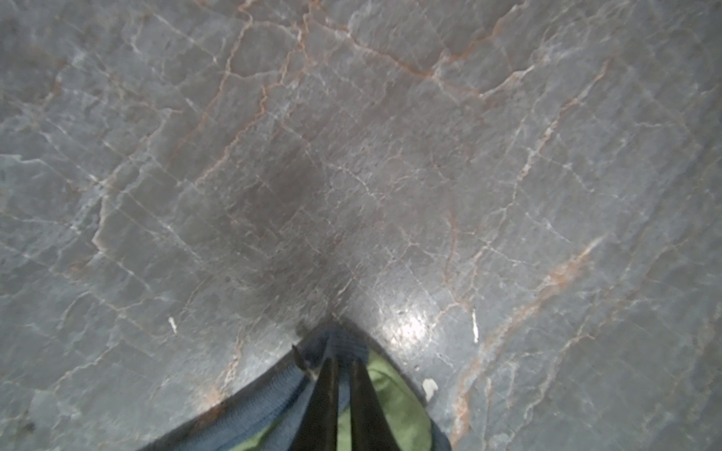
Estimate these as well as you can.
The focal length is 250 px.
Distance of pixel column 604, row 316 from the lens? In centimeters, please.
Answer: 12.2 cm.
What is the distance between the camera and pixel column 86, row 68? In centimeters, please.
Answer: 8.5 cm.
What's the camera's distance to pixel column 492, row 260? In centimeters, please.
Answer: 11.1 cm.
